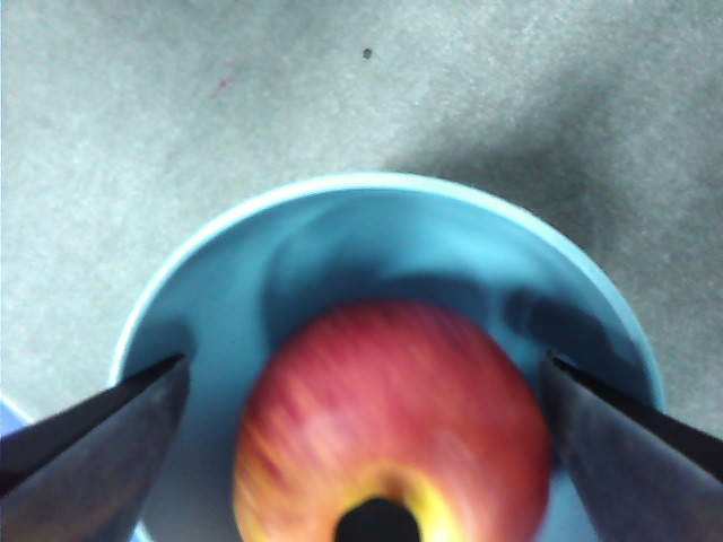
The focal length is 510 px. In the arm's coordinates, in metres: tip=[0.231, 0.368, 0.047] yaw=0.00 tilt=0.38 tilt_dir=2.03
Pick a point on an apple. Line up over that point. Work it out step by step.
Apple: at (392, 401)
Where the gripper would land: (370, 367)
Gap right in the image ~ 0.011 m
Gap up in the image ~ 0.003 m
Image right, in the arm's axes = (cos(yaw), sin(yaw)) = (cos(0.00), sin(0.00)) = (1.000, 0.000)
Image up, in the arm's axes = (-sin(yaw), cos(yaw)) = (0.000, 1.000)
Move = gap right * image right + gap up * image up = 0.011 * (1.000, 0.000) + 0.003 * (0.000, 1.000) = (0.011, 0.003) m
New position = tip + move = (0.231, 0.368) + (0.011, 0.003) = (0.242, 0.371) m
Length of the move = sqrt(0.011**2 + 0.003**2) = 0.011 m
Lined up to begin with (within 0.02 m)? 0.011 < 0.02, so yes
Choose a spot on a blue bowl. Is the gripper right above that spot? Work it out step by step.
Blue bowl: at (312, 245)
Where the gripper would land: (370, 367)
Gap right in the image ~ -0.017 m
Gap up in the image ~ 0.032 m
Image right, in the arm's axes = (cos(yaw), sin(yaw)) = (cos(0.00), sin(0.00)) = (1.000, 0.000)
Image up, in the arm's axes = (-sin(yaw), cos(yaw)) = (0.000, 1.000)
Move = gap right * image right + gap up * image up = -0.017 * (1.000, 0.000) + 0.032 * (0.000, 1.000) = (-0.017, 0.032) m
New position = tip + move = (0.231, 0.368) + (-0.017, 0.032) = (0.214, 0.400) m
Length of the move = sqrt((-0.017)**2 + 0.032**2) = 0.036 m
Lined up (within 0.02 m)? 0.036 >= 0.02, so no
